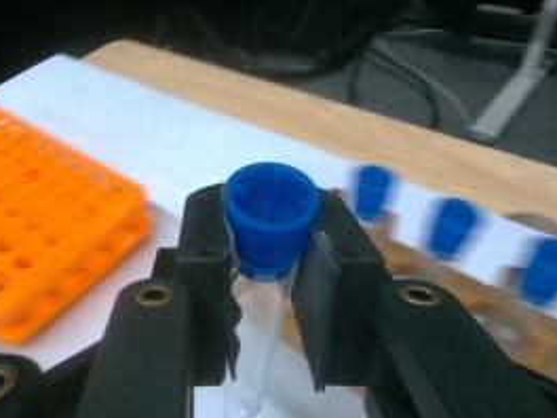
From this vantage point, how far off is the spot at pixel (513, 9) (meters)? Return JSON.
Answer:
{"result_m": 1.938}
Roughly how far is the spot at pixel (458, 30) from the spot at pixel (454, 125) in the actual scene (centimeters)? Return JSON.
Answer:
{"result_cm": 34.3}
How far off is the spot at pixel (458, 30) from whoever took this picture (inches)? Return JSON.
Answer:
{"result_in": 61.6}
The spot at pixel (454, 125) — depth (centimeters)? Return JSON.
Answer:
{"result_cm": 147.0}
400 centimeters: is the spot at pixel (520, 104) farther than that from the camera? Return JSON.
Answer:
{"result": false}
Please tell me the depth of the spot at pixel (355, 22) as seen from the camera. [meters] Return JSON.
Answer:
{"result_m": 1.749}
